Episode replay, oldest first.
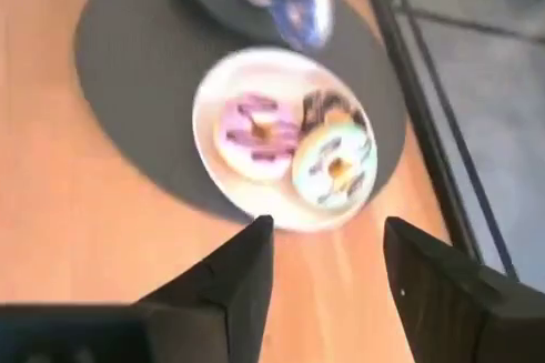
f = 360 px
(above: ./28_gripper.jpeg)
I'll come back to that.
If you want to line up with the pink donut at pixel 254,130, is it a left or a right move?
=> Left.
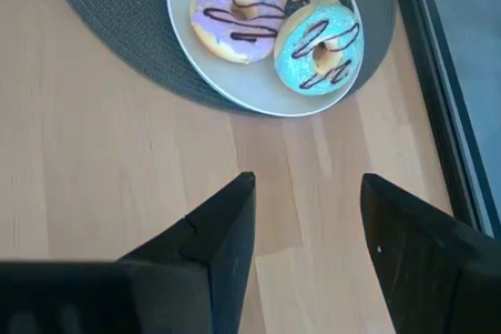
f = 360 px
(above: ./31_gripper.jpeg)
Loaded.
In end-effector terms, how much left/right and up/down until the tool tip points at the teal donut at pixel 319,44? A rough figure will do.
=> Right 22 millimetres; up 20 millimetres.
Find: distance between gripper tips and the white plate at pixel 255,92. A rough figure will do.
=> 215 millimetres.
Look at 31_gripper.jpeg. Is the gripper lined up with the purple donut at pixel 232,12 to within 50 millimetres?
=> No.
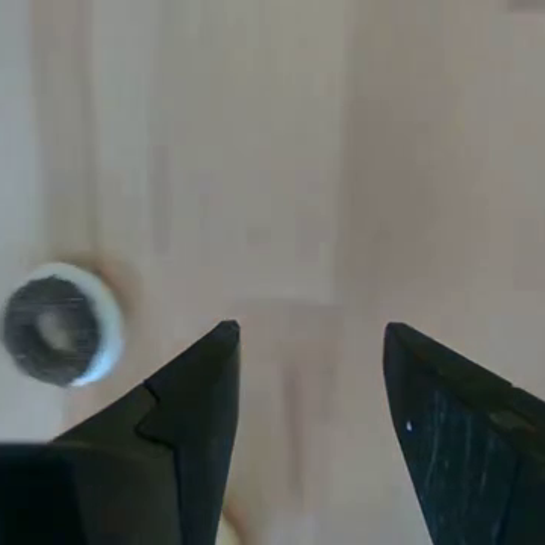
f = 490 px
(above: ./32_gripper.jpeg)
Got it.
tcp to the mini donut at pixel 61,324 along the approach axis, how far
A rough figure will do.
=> 75 millimetres.
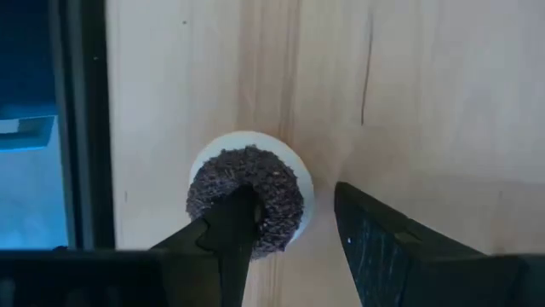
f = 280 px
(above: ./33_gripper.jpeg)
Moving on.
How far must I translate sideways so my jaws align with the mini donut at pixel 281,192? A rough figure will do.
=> Left 8 millimetres.
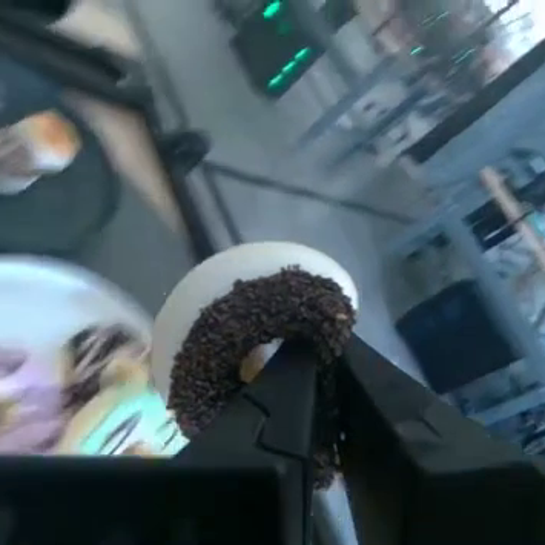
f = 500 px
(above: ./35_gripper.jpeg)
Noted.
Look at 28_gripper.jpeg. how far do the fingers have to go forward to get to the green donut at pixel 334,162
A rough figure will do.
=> 217 millimetres.
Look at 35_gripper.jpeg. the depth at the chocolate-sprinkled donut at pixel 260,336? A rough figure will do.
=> 103 millimetres.
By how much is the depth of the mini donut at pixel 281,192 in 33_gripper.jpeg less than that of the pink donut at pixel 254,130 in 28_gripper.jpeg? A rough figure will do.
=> 228 millimetres.
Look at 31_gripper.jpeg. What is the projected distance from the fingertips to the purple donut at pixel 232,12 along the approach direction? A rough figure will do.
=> 220 millimetres.
